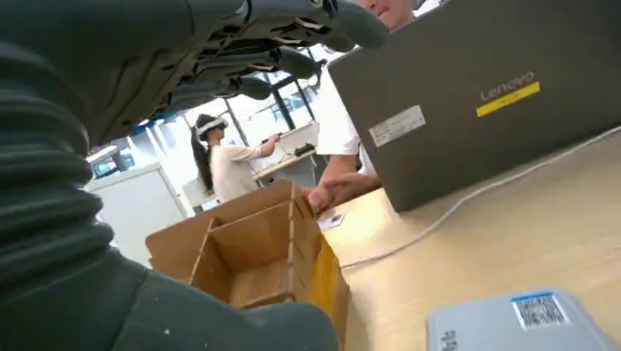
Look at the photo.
[request] What is the distance between the camera and the point at [443, 71], in meters? Digits only.
[reply] 0.351
[request] Determine the distance from the point at [452, 28] to the point at [247, 295]. Give it in meters. Digits only.
[reply] 0.341
[request] Next: the point at [247, 295] or the point at [396, 202], which is closer to the camera?
[reply] point at [247, 295]
